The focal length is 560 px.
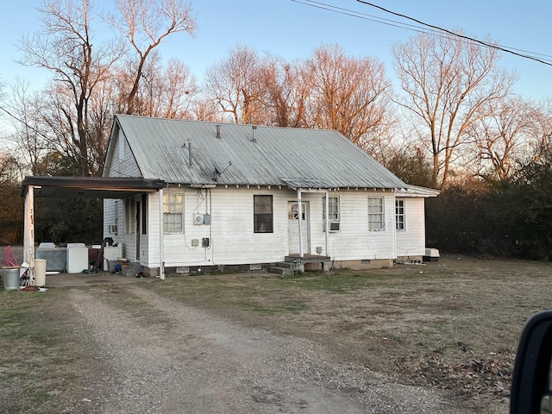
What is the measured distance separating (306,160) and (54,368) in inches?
603

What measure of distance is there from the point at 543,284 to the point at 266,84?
90.5 feet

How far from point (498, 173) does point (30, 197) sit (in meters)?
27.1

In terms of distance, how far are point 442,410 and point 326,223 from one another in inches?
537

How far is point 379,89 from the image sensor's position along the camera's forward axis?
1487 inches

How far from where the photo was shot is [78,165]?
35188mm

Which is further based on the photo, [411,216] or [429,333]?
[411,216]

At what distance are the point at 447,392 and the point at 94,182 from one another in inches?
481

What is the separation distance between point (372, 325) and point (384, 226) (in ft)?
39.2

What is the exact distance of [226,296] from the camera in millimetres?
13008

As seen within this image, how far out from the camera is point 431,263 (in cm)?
2230

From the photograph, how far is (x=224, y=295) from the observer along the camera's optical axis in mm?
13172

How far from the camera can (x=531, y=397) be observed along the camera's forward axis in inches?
79.8

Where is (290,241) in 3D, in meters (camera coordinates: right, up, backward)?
(0.50, -1.22, -19.48)

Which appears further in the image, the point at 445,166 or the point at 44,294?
the point at 445,166

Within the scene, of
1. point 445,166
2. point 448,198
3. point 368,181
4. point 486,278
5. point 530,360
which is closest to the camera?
point 530,360

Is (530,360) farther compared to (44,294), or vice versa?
(44,294)

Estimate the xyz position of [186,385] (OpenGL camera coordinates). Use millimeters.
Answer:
(-939, -1882, -5879)

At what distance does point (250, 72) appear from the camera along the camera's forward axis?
39781 mm

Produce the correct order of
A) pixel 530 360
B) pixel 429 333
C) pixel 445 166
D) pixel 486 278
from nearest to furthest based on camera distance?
pixel 530 360 < pixel 429 333 < pixel 486 278 < pixel 445 166

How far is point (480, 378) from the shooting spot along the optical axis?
6188 millimetres

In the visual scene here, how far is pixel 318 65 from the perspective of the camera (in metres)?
37.9

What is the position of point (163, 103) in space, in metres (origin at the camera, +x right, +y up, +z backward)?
(-7.95, 7.28, -39.47)
